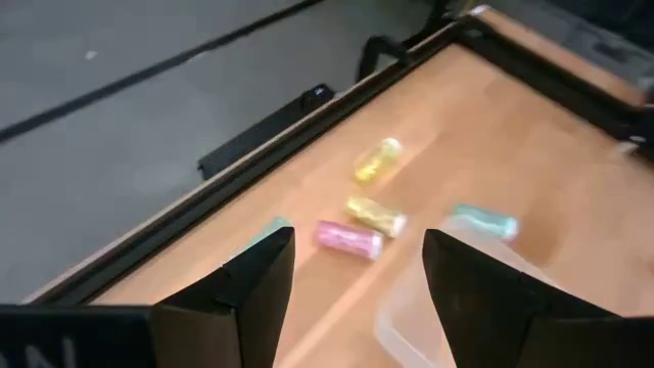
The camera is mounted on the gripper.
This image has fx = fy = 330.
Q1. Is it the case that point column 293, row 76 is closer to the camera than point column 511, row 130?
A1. no

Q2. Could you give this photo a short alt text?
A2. Gripper above small colorful cylinders on a table

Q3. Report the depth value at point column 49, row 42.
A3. 61.4 inches

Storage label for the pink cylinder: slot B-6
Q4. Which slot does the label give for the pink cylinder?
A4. The label gives slot B-6 for the pink cylinder.

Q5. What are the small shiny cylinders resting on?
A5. They are resting on a light wooden surface.

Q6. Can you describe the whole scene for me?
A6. Two black gripper fingers reach over a light wooden surface with several small, shiny cylinders in pink, gold, yellow and teal. A translucent whitish container sits partly behind one of the fingers. A black rail runs along the edge of the surface, with a grey floor beyond it.

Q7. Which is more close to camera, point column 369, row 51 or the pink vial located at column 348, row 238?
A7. the pink vial located at column 348, row 238

